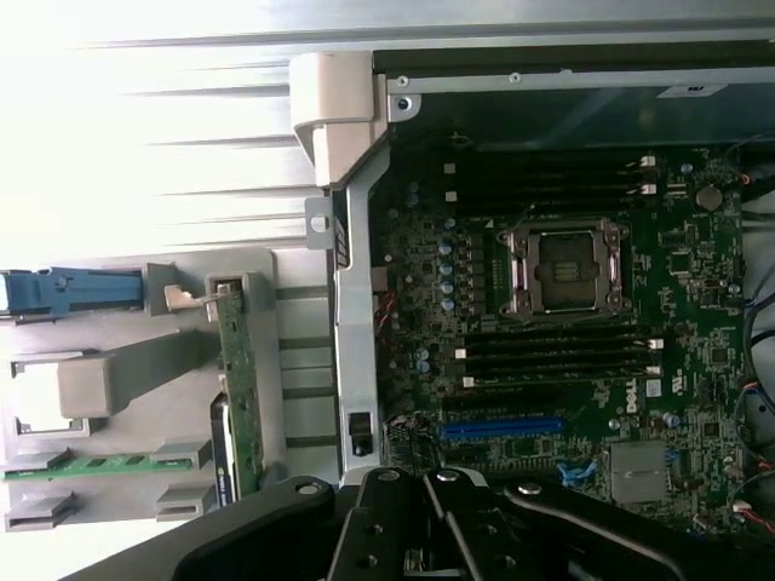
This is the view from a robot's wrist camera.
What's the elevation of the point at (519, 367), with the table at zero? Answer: Approx. 2cm.
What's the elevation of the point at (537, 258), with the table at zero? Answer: Approx. 2cm.
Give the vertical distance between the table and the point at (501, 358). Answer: Approx. 2cm.
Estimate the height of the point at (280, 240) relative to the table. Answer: Approx. 0cm.
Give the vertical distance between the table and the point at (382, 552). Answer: Approx. 30cm.
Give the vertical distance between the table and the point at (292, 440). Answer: Approx. 0cm.
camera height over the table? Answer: Approx. 38cm.
